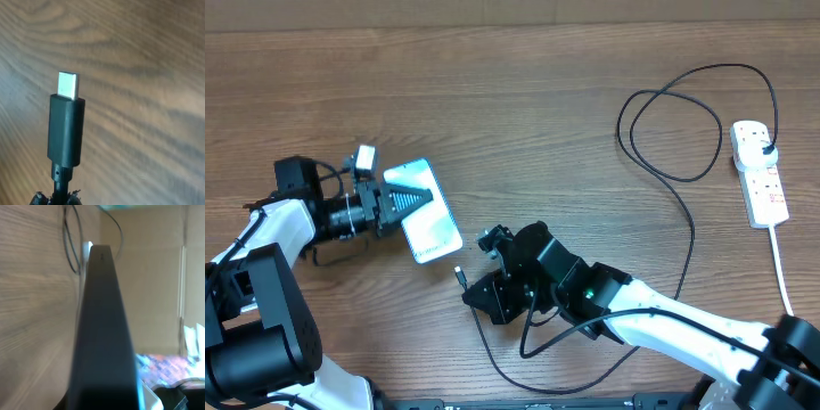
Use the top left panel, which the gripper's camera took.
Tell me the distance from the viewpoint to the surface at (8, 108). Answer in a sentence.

Along the camera's viewing axis, the surface at (8, 108) is 28.3 centimetres out.

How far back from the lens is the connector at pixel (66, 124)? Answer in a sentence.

From where the picture was taken, the connector at pixel (66, 124) is about 8.2 centimetres away.

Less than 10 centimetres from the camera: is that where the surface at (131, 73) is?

no

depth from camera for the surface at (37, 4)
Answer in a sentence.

From where the picture was taken, the surface at (37, 4) is about 27.5 centimetres away.

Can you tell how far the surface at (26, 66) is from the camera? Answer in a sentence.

The surface at (26, 66) sits 27.2 centimetres from the camera.

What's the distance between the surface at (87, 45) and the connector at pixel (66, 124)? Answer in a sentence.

The actual distance between the surface at (87, 45) and the connector at pixel (66, 124) is close to 15.3 centimetres.

